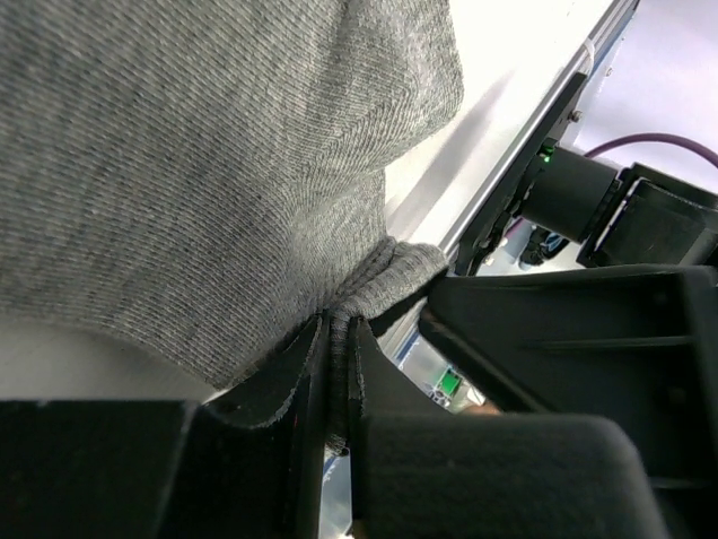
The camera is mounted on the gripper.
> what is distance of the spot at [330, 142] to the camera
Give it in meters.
roughly 0.096 m
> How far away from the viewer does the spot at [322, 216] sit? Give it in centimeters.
roughly 11.9 cm
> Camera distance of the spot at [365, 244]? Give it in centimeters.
roughly 15.1 cm
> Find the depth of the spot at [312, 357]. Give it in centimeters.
roughly 10.4 cm
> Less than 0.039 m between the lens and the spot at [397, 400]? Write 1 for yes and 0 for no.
0
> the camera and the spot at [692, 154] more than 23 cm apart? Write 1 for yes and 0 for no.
1
